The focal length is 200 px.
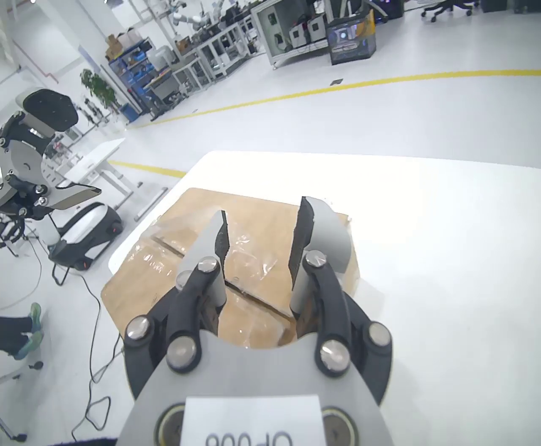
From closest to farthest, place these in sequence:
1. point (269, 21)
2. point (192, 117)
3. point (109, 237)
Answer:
point (109, 237), point (269, 21), point (192, 117)

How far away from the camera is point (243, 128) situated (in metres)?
2.35

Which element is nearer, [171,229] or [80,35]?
[171,229]

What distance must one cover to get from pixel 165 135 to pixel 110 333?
3187 mm

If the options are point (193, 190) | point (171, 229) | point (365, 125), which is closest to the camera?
point (171, 229)

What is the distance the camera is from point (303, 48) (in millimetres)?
2732

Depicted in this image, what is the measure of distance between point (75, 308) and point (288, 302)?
223.0 centimetres

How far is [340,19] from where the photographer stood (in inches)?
81.22

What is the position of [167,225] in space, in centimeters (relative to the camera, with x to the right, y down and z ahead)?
(-15.7, 1.7, 33.5)

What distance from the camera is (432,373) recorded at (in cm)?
21.7

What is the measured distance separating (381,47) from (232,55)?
3459 mm

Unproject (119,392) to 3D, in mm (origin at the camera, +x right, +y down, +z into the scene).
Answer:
(-755, 946, 1002)

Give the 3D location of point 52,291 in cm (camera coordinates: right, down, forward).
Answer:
(-211.7, 77.3, 192.4)

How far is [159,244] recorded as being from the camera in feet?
1.05

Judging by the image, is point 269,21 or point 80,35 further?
point 80,35

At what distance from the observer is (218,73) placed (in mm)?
4303

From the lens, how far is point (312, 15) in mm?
2635

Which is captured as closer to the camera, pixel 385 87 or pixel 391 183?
pixel 391 183

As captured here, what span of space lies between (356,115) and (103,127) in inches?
290.77

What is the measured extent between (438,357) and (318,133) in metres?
1.71

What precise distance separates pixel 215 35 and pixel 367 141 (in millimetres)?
4600

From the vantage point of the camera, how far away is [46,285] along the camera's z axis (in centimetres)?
205.0

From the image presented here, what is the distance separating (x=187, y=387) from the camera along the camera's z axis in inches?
2.08
